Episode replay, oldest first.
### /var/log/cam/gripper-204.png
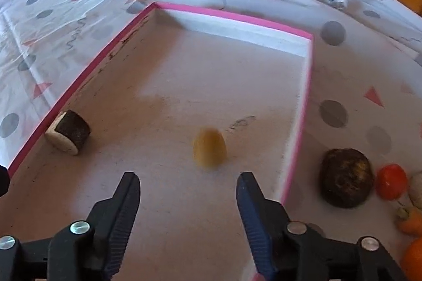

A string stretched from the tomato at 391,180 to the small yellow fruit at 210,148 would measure 0.149 meters.
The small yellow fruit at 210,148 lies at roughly 0.176 meters from the camera.
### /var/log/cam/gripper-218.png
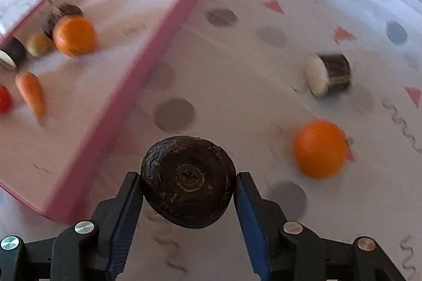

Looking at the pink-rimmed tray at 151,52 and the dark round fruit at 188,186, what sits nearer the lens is the dark round fruit.
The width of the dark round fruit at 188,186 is 0.042 meters.
